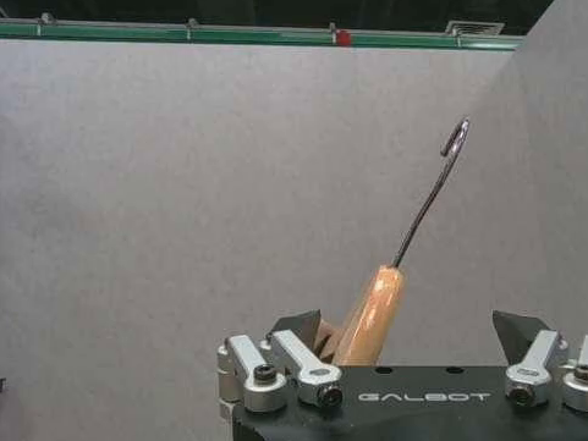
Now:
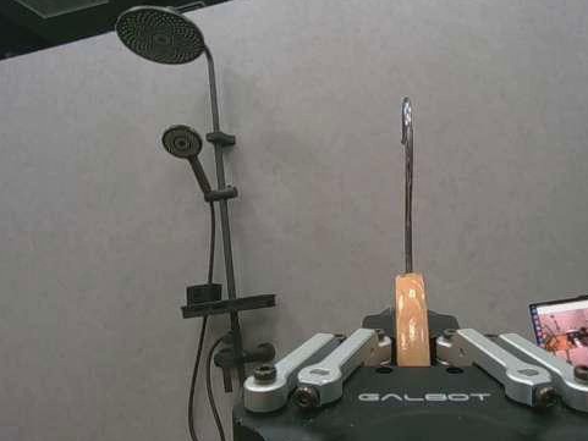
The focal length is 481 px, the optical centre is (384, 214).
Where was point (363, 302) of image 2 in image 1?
[118, 389]
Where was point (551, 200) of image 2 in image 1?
[325, 299]
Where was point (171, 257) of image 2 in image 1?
out of view
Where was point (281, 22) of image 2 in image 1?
[76, 77]
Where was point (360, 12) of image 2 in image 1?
[166, 87]
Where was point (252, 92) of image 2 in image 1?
[24, 143]
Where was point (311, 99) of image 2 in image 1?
[95, 164]
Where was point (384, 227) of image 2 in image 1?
[154, 310]
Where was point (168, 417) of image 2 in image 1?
out of view
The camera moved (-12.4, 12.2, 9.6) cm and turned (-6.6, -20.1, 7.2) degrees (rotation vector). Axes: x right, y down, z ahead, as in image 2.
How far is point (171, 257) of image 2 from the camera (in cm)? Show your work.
Same point in image 1: out of view, so can't triangulate
Depth by eye ≈ 164.9 cm
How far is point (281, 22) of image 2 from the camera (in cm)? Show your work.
Same point in image 1: (76, 77)
Lens distortion: small
Corrected for the turn = (76, 77) rotated by (6.6, 20.1, -7.2) degrees = (255, 65)
Parallax in y = 65 − 22 = 43 px
Pixels from centre = 65 − 214 = -149 px
Depth = (focal length × move down − pixels from centre × move ahead) / parallax = (481 × 12.2 − (-149) × 9.6) / 43 = (5868.2 − (-1430.4)) / 43 = 7298.6 / 43 = 169.7 cm
